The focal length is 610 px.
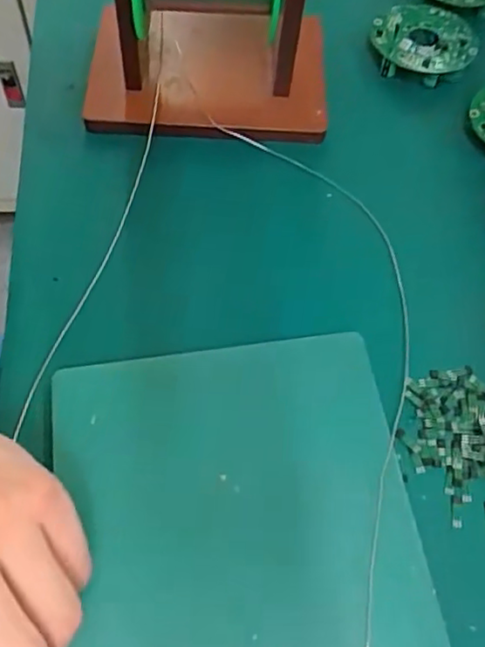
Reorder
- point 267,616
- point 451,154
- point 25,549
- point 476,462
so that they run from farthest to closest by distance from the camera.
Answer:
point 451,154 → point 476,462 → point 267,616 → point 25,549

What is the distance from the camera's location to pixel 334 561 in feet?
0.813

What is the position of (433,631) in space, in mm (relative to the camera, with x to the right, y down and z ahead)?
(74, 119, 247)

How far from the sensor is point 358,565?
24.7 centimetres

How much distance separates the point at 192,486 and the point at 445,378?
12.8 centimetres

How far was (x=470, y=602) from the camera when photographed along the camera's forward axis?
0.253m

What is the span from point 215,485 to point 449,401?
0.376ft

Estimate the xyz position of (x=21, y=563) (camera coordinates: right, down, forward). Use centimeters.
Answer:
(-7.1, 7.7, 19.8)

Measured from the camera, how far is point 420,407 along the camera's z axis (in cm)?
28.6

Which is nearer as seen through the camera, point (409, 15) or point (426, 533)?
point (426, 533)

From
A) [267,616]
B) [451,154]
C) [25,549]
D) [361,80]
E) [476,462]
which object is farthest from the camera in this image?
[361,80]

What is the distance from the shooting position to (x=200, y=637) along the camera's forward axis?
23.7cm

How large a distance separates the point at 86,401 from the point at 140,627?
93 millimetres

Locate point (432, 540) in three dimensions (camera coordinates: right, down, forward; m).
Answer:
(0.079, 0.090, 0.263)

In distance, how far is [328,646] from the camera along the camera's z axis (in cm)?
23.6

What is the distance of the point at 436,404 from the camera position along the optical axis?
0.287 meters

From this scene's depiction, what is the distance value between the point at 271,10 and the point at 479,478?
0.820ft

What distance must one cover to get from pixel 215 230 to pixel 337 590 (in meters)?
0.194

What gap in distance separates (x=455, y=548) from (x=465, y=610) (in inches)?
0.90

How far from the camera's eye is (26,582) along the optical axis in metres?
0.197

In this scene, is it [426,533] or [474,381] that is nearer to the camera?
[426,533]

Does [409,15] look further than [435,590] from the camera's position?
Yes

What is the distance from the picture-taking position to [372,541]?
0.251 meters
